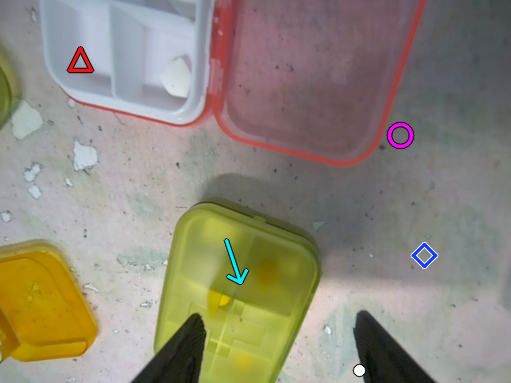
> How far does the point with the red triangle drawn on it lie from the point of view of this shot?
~11 centimetres.
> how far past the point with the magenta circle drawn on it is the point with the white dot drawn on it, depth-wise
~3 centimetres.
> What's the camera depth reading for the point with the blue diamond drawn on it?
~10 centimetres.
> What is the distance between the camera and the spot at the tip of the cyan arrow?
~10 centimetres.
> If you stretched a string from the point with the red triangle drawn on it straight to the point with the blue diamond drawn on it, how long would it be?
~18 centimetres.
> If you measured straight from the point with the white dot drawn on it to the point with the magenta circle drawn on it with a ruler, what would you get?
~13 centimetres.
